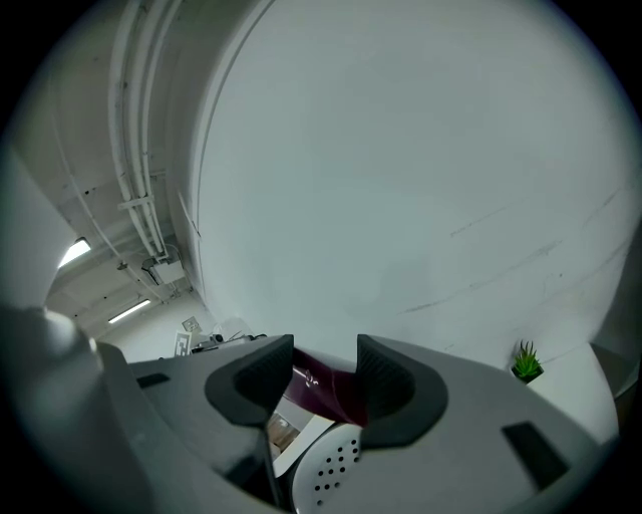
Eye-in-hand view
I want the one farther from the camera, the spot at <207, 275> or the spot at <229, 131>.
The spot at <207, 275>.

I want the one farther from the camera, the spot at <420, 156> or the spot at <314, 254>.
The spot at <314, 254>.

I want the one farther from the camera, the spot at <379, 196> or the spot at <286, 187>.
The spot at <286, 187>.

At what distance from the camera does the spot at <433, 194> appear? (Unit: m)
0.205 m.

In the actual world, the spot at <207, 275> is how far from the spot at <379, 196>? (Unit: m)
2.079 m.

